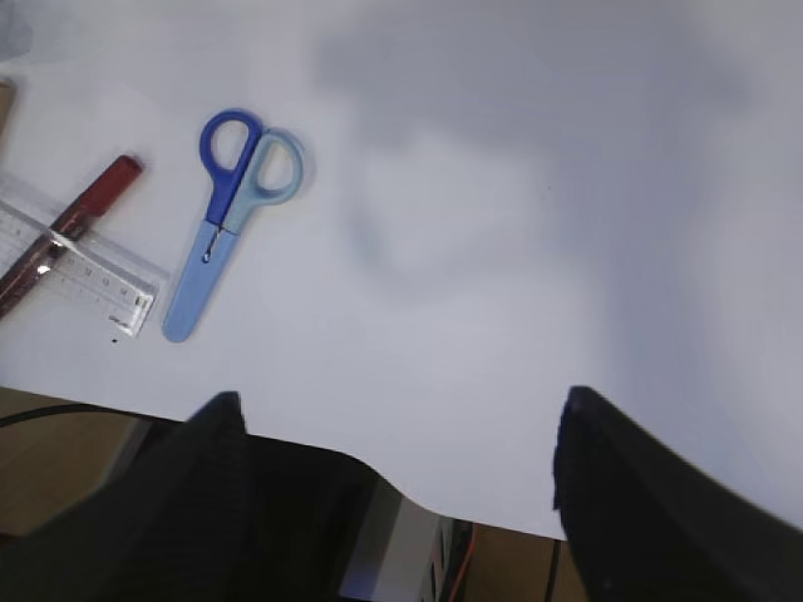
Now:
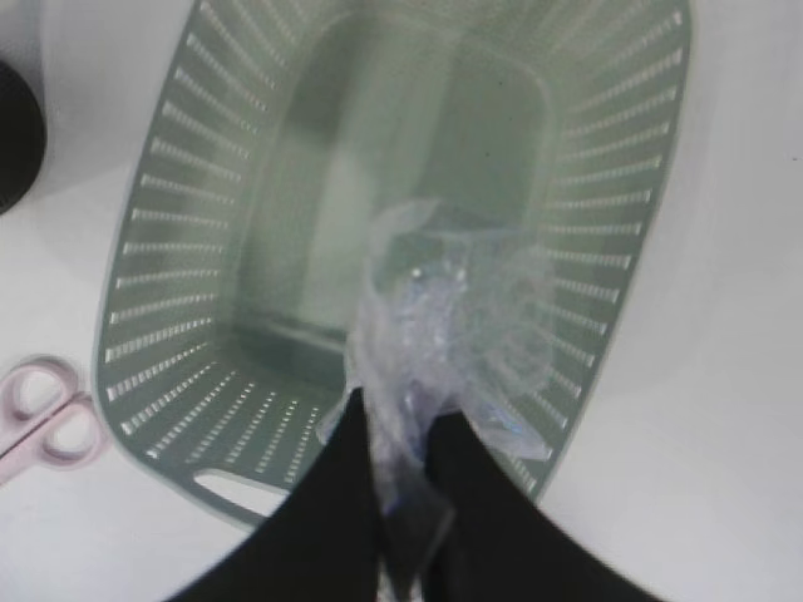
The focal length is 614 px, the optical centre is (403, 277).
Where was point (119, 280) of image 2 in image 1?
out of view
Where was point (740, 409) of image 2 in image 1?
out of view
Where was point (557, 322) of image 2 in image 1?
out of view
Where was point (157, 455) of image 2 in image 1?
out of view
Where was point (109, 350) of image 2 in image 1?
out of view
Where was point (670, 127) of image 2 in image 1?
out of view
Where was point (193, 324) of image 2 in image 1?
out of view
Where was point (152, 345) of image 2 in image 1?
out of view
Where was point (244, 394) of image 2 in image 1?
out of view
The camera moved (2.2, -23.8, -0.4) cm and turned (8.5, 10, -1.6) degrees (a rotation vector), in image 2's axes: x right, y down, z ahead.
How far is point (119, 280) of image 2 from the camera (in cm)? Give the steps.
Same point in image 1: out of view, so can't triangulate
Depth ≈ 19.2 cm
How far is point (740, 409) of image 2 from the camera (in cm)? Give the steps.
Same point in image 1: out of view, so can't triangulate
Depth ≈ 29.4 cm
